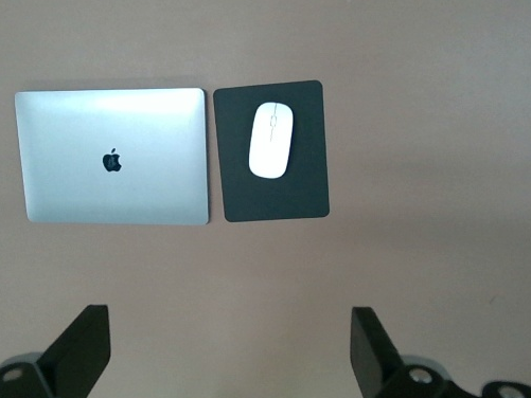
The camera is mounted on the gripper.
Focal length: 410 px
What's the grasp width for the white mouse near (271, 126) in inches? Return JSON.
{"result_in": 2.2}
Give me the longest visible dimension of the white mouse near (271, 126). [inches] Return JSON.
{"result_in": 4.4}
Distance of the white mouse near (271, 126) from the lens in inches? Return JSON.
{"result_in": 23.7}
